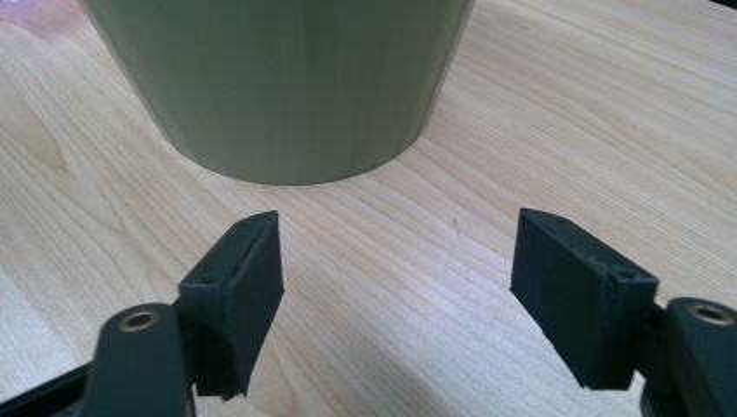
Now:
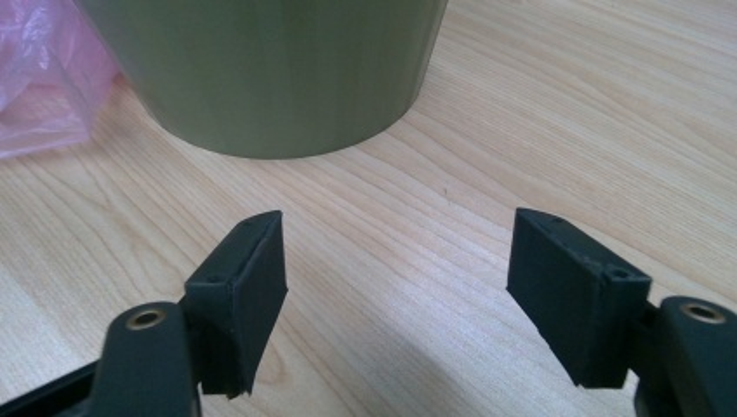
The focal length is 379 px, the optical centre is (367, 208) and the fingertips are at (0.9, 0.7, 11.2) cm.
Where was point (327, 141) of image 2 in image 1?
[339, 166]
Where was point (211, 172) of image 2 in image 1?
[224, 197]
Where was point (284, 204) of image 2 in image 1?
[296, 231]
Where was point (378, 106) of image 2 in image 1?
[391, 129]
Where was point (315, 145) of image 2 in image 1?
[327, 169]
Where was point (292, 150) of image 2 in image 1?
[305, 174]
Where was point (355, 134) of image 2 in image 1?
[367, 160]
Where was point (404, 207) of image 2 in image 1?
[414, 238]
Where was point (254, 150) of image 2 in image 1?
[266, 173]
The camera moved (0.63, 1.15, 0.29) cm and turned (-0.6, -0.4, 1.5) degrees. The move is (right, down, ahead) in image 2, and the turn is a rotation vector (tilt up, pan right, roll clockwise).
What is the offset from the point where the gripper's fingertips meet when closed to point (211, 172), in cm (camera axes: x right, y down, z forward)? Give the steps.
In image 1: (224, 197)
Lens distortion: small
Without the rotation = (224, 197) rotated by (0.6, 0.4, -1.5) degrees = (227, 197)
Disparity in y = 197 - 172 = 25 px
Pixels from centre = 197 - 208 = -11 px
Depth = (focal length * move down - pixels from centre * move ahead) / disparity = (379 * 1.15 - (-11) * 0.29) / 25 = (435.85 - (-3.19)) / 25 = 439.04 / 25 = 17.6 cm
Right of the camera = (x - centre x) * depth / focal length = (211 - 367) * 17.6 / 379 = -7.2 cm
Down from the camera = (y - centre y) * depth / focal length = (172 - 208) * 17.6 / 379 = -1.7 cm
Offset = (right, down, depth) - fingertips = (-7.2, -1.7, 17.6) - (0.9, 0.7, 11.2) = (-8.1, -2.4, 6.4) cm
Between the fingers? no
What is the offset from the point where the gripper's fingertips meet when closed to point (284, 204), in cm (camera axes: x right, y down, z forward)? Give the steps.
In image 1: (296, 231)
Lens distortion: small
Without the rotation = (296, 231) rotated by (0.6, 0.4, -1.5) degrees = (299, 229)
Disparity in y = 229 - 204 = 25 px
Pixels from centre = 229 - 208 = 21 px
Depth = (focal length * move down - pixels from centre * move ahead) / disparity = (379 * 1.15 - 21 * 0.29) / 25 = (435.85 - 6.09) / 25 = 429.76 / 25 = 17.2 cm
Right of the camera = (x - centre x) * depth / focal length = (284 - 367) * 17.2 / 379 = -3.8 cm
Down from the camera = (y - centre y) * depth / focal length = (204 - 208) * 17.2 / 379 = -0.2 cm
Offset = (right, down, depth) - fingertips = (-3.8, -0.2, 17.2) - (0.9, 0.7, 11.2) = (-4.7, -0.9, 6.0) cm
Between the fingers? no
